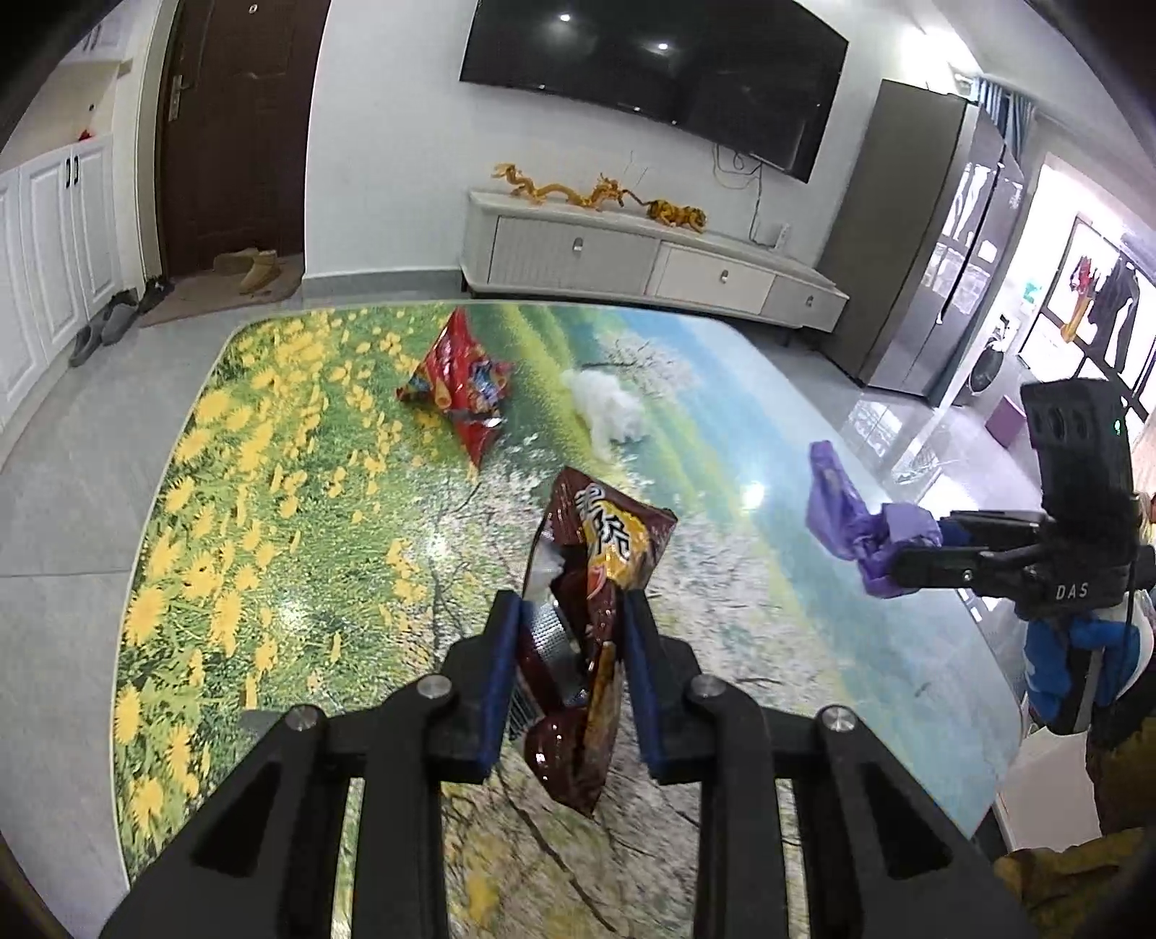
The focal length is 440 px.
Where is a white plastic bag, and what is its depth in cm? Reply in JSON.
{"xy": [615, 409], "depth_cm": 29.2}
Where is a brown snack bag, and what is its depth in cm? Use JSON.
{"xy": [593, 629], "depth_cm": 10.8}
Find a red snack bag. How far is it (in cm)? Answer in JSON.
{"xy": [459, 387], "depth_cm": 25.2}
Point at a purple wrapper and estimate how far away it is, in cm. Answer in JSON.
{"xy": [857, 521], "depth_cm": 18.5}
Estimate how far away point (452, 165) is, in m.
1.196
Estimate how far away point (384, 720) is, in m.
0.066
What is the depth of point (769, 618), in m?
0.225
